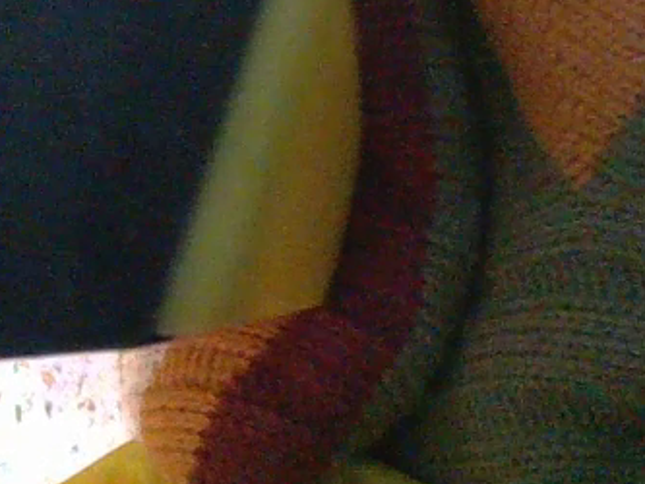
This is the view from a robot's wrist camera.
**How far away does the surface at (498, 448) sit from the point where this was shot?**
8.0 cm

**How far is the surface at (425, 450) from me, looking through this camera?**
8.6 cm

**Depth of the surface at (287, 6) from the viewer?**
5.6 cm

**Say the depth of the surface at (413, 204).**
8.0 cm

